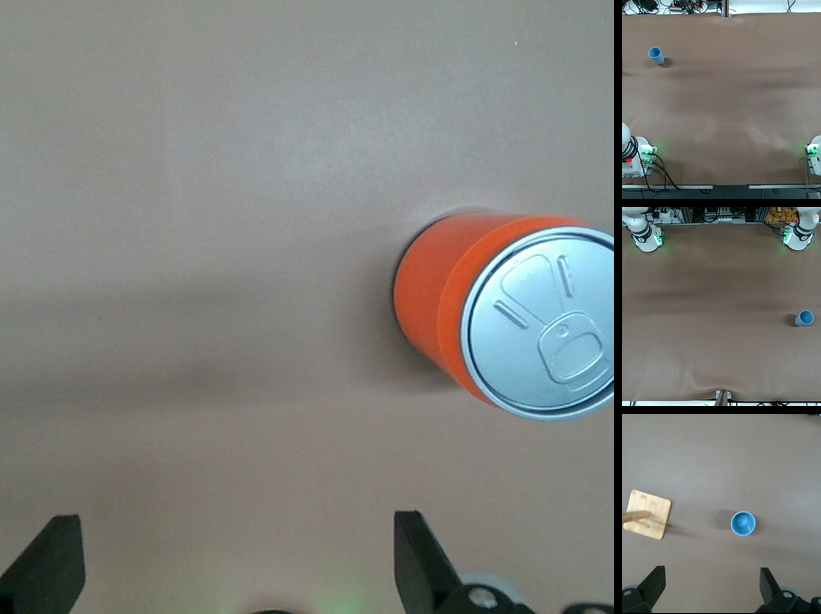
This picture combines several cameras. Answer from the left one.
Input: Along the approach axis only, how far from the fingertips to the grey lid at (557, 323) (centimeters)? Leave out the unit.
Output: 27.5
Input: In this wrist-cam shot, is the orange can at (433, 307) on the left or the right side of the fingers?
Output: right
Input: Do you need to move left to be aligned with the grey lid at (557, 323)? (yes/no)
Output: no
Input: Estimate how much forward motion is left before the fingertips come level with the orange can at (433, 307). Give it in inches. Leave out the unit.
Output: 13.1
